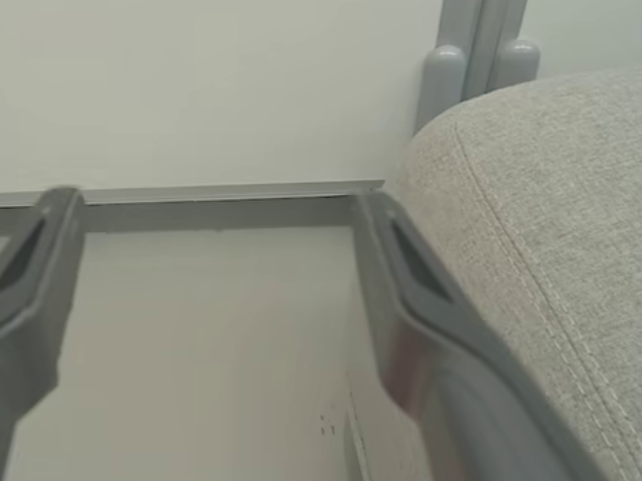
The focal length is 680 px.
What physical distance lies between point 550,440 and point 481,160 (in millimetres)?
295

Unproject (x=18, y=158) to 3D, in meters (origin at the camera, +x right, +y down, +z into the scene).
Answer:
(-0.316, -0.083, 0.666)

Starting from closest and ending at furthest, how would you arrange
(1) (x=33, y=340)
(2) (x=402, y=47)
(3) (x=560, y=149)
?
(1) (x=33, y=340)
(3) (x=560, y=149)
(2) (x=402, y=47)

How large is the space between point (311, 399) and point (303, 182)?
0.230 m

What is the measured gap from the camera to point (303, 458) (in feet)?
1.915

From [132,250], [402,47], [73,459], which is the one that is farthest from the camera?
[132,250]

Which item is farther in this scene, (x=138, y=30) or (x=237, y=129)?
(x=237, y=129)

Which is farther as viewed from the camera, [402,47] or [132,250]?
[132,250]

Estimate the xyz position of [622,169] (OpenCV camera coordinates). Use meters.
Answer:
(0.130, -0.032, 0.323)

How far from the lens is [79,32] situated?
0.585 meters

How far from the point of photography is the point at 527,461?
0.073 metres

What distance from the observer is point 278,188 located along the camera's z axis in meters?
0.741

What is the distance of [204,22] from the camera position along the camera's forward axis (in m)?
0.600

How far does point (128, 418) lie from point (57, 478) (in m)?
0.076

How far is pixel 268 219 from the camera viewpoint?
2.635 ft

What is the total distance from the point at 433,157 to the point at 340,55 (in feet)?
0.954

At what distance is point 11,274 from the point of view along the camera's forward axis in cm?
8.7

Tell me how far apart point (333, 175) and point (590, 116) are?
1.304ft

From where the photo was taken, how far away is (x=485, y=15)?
0.645 meters

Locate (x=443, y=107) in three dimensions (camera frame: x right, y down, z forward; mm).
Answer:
(118, -131, 684)

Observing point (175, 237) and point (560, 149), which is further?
point (175, 237)

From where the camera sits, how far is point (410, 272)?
9.8cm

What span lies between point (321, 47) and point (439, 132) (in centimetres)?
27.1
